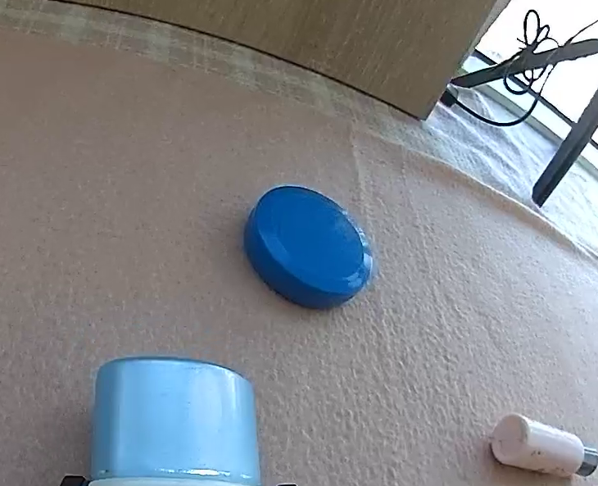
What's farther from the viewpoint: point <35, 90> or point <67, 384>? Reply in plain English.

Looking at point <35, 90> and point <67, 384>, the one further back is point <35, 90>.

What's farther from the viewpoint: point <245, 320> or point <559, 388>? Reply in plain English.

Looking at point <245, 320> and point <559, 388>, the one further back is point <559, 388>.

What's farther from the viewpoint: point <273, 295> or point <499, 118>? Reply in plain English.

Looking at point <273, 295> and point <499, 118>, the one further back is point <499, 118>.

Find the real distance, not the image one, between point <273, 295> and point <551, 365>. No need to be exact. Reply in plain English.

The 3D distance between point <273, 295> and point <551, 365> comes to 17 centimetres.

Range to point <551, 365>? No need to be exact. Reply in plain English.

The camera's distance to point <551, 365> comes out to 25 centimetres.

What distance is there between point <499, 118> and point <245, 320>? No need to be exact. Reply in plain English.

Taking depth into account, point <499, 118> and point <245, 320> are 39 centimetres apart.

